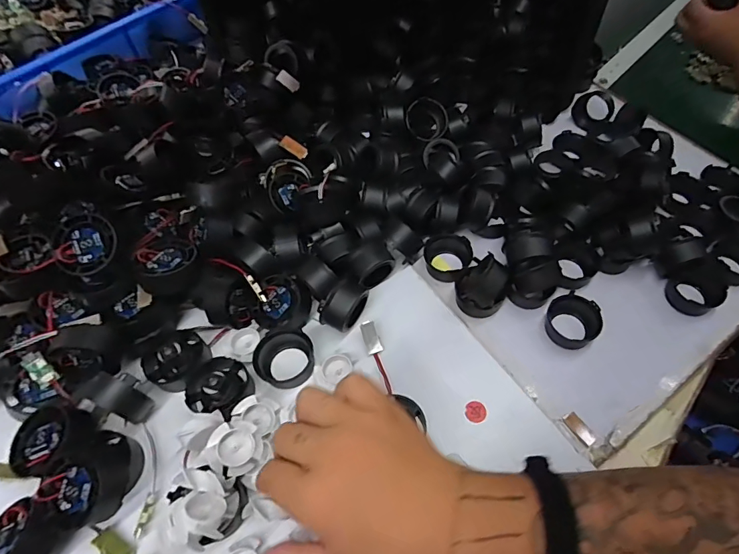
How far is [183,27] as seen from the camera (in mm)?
745

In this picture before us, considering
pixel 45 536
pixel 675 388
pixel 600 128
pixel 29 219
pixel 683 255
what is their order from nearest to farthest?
pixel 45 536 → pixel 675 388 → pixel 683 255 → pixel 29 219 → pixel 600 128

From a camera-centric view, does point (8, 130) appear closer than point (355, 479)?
No

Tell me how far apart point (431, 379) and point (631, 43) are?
2.467ft

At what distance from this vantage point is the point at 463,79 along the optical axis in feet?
2.100

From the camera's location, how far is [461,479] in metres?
0.258

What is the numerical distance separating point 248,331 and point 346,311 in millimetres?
104

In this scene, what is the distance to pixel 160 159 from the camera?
0.475 metres

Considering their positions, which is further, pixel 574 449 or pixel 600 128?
pixel 600 128

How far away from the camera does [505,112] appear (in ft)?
1.882

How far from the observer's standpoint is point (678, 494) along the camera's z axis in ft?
0.795

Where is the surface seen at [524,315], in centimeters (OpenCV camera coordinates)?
(16.7, 4.1, 45.2)

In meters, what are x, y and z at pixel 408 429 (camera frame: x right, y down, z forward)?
(0.026, 0.098, 0.279)

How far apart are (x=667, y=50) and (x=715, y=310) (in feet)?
1.792

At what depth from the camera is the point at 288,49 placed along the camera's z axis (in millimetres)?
593

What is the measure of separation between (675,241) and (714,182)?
16.3 centimetres

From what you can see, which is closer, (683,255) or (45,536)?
(45,536)

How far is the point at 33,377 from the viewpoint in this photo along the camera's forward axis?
0.402 meters

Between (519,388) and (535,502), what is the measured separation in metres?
0.159

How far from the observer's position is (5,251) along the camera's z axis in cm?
41.9

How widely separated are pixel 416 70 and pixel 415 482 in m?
0.538

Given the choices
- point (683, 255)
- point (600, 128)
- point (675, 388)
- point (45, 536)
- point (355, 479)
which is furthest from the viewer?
point (600, 128)

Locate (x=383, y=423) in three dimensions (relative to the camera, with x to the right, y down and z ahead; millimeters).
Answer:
(10, 93, 279)
